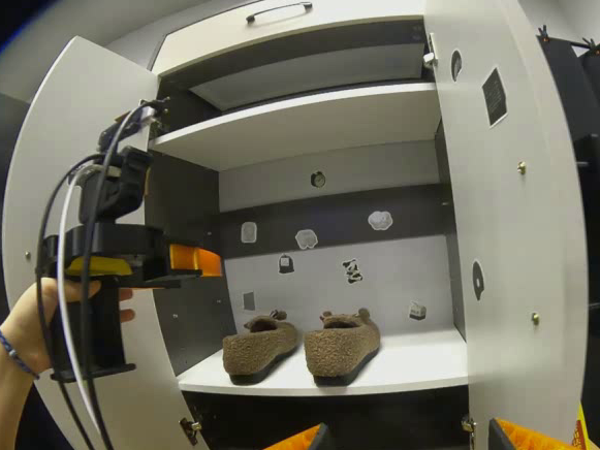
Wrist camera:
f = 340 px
<question>Depth check: is the shoe cabinet at pixel (298,116) in front of the point at (356,222) from the camera's point of view?</question>
<answer>yes</answer>
<question>Depth check: is the point at (362,390) in front of the point at (208,322) from the camera's point of view?</question>
<answer>yes</answer>
<question>What's the distance from my viewpoint to the point at (419,148)?</question>
<answer>690 millimetres</answer>
<question>what depth is the point at (597,368) at</question>
<answer>600 millimetres</answer>
